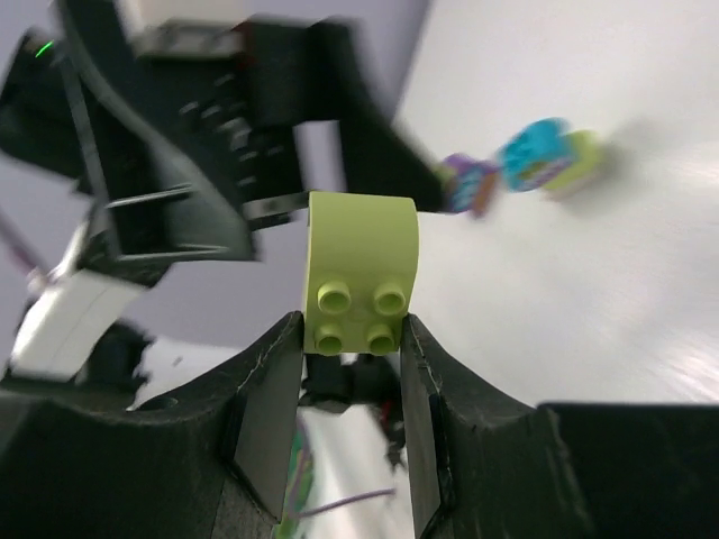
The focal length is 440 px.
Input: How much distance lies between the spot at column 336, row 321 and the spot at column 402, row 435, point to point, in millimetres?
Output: 531
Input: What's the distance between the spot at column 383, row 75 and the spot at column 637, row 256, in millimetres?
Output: 572
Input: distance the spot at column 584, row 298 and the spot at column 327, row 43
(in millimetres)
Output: 298
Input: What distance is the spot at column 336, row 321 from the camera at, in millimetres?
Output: 133
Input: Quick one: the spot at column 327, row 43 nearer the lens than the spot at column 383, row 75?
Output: yep
